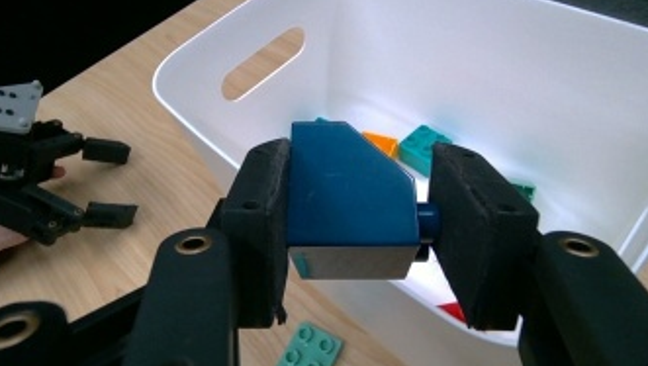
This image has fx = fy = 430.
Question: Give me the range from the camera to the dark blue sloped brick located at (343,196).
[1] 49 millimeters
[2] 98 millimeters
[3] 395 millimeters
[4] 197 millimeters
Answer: 2

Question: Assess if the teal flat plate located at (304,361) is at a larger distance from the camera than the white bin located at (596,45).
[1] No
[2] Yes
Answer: 2

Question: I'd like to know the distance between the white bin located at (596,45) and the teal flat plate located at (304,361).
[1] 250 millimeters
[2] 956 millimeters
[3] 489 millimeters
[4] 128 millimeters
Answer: 1

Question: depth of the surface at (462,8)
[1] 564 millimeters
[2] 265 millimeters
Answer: 2

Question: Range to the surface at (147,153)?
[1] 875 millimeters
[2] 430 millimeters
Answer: 2

